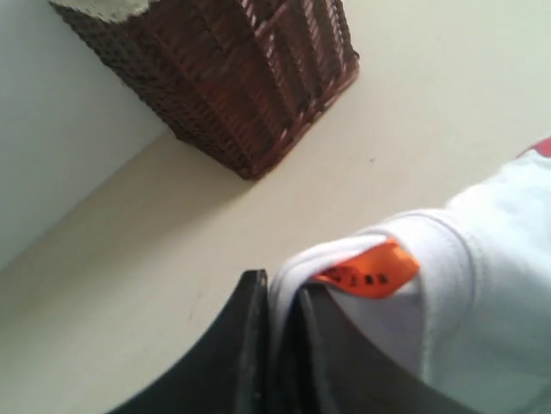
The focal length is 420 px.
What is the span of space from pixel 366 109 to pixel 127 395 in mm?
505

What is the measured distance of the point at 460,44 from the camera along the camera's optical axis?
65.4 centimetres

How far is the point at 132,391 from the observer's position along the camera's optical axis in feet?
1.706

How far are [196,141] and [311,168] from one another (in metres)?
0.200

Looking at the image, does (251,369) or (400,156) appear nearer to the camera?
(251,369)

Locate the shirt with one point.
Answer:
(481, 285)

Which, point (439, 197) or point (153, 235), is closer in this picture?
point (439, 197)

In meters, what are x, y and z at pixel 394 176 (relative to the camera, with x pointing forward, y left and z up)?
(0.559, -0.159, 0.015)

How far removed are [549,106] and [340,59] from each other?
0.939 ft

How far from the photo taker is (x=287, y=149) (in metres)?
0.650

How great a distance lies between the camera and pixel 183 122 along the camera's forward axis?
619mm

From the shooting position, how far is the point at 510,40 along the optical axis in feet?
2.034

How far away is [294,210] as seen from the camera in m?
0.589

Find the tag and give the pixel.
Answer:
(369,269)

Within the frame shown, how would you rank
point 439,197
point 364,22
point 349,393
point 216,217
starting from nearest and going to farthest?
point 349,393 → point 439,197 → point 216,217 → point 364,22

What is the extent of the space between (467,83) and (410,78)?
0.082 metres

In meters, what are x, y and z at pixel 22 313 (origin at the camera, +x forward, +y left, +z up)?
(0.665, 0.390, -0.195)

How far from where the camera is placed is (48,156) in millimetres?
693

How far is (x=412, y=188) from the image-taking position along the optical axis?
1.768 feet
